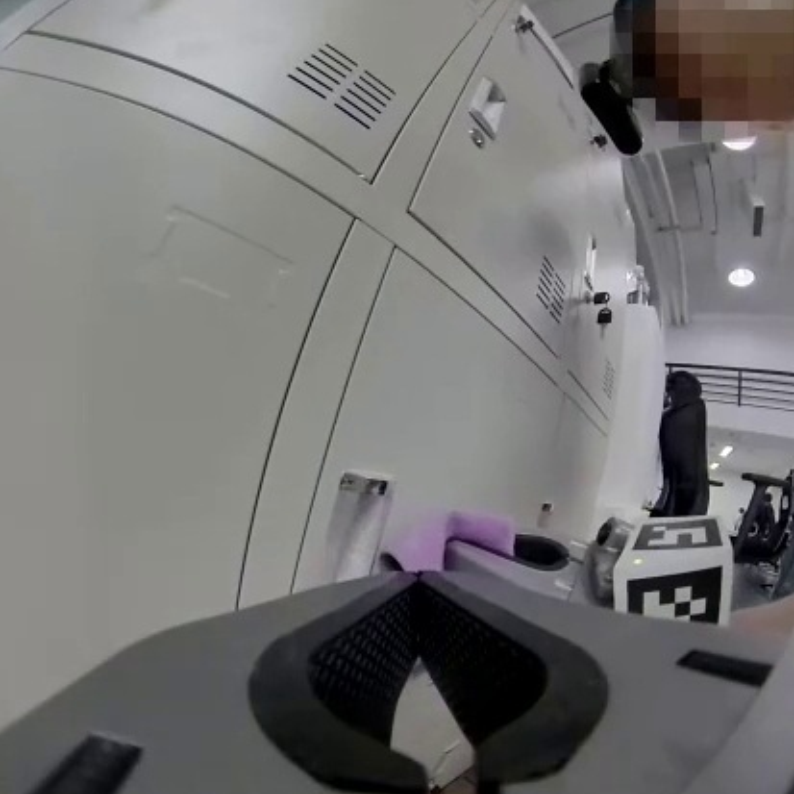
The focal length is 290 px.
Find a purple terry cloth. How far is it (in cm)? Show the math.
Pixel: (421, 550)
Endpoints: (389, 552), (514, 527)
Size in the image = √((514 − 389)² + (552 − 527)²) = 127 px
Real size ≈ 9.5 cm
Depth = focal length × real size / size in the image = 290 × 9.5 / 127 = 21.7 cm
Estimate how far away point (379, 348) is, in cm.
17.5
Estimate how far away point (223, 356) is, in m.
0.119
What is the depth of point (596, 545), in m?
0.183
